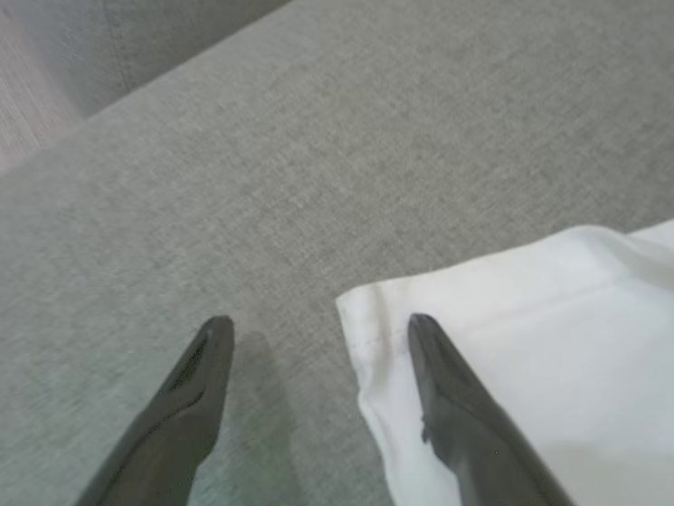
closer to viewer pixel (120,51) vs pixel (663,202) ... pixel (663,202)
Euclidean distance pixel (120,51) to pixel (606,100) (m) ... 0.252
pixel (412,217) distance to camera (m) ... 0.124
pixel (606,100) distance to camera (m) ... 0.139
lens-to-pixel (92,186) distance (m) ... 0.134
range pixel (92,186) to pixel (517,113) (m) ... 0.131
